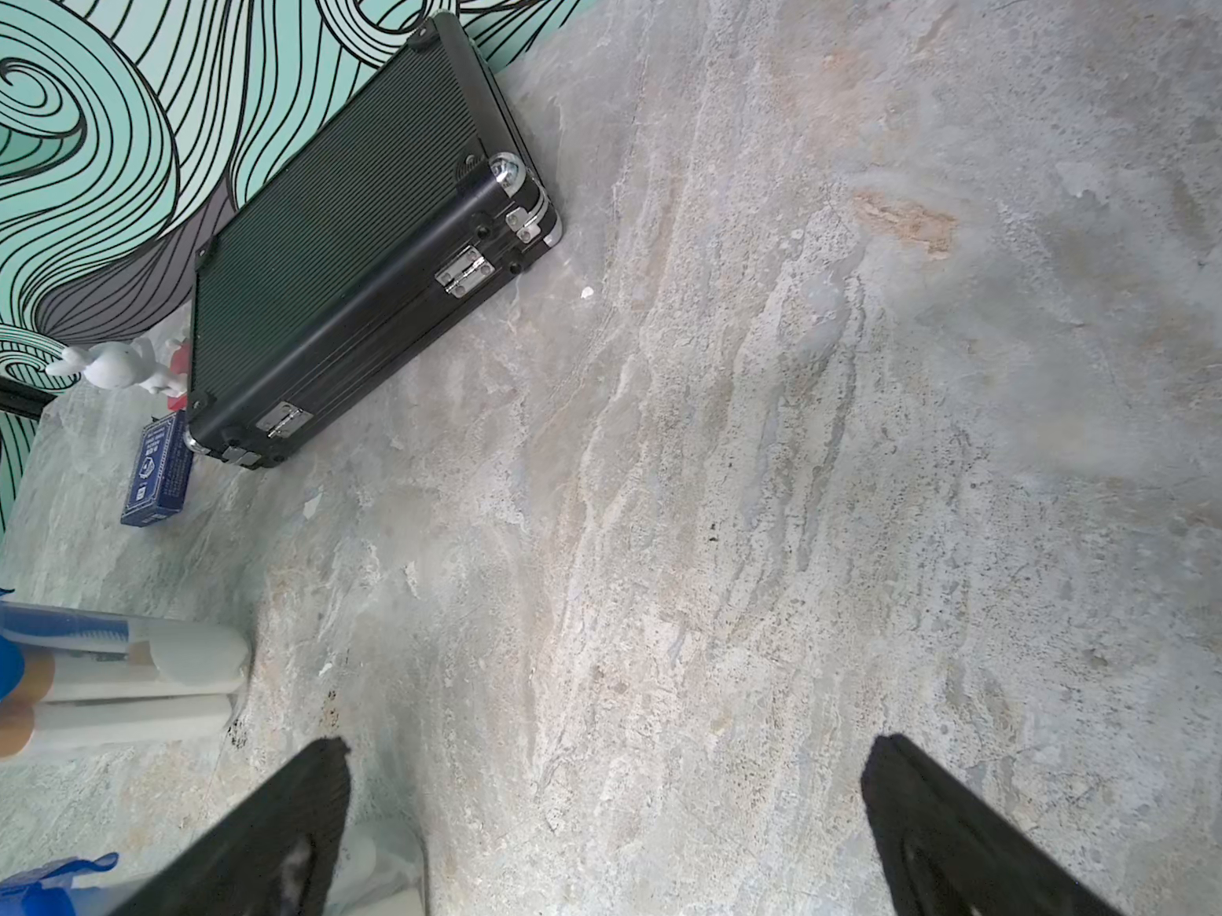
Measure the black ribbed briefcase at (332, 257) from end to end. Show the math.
True size ≈ 29.1 cm
Edges: (190, 369), (511, 116)
Apparent size = √((511 − 190)² + (369 − 116)²) = 409 px
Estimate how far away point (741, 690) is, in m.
0.23
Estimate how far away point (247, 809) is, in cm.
7.7
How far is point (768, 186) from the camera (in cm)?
29.8
